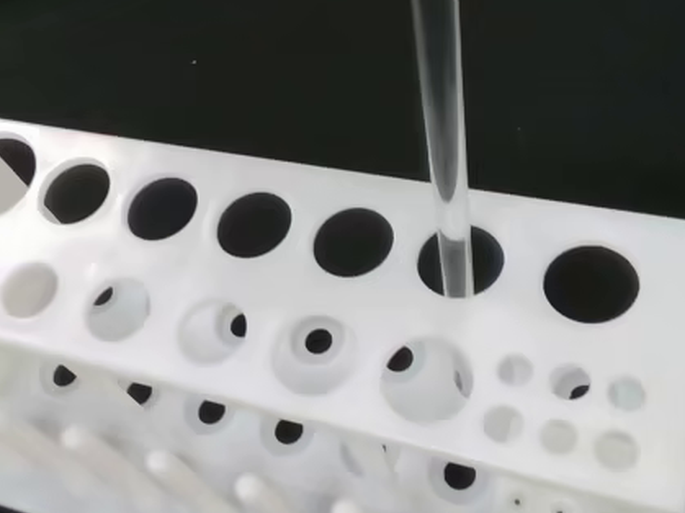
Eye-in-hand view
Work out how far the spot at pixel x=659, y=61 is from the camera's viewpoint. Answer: Approx. 38.1 centimeters.
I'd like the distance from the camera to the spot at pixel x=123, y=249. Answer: Approx. 27.6 centimeters.
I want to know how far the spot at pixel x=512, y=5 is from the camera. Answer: Approx. 40.5 centimeters.
